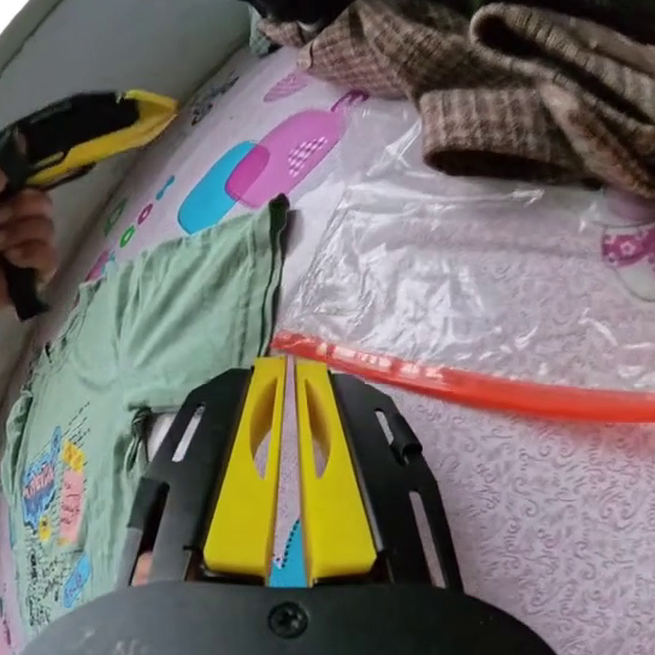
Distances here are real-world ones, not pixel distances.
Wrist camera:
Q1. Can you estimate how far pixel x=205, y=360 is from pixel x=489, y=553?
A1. Around 25.4 cm

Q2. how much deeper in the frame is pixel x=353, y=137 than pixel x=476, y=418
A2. Around 14.3 cm

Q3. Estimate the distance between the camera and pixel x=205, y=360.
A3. Around 28.3 cm

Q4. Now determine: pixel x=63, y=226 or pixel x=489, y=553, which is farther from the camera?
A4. Pixel x=63, y=226

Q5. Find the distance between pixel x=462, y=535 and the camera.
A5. Around 14.0 cm

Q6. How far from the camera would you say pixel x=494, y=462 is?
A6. Around 14.9 cm

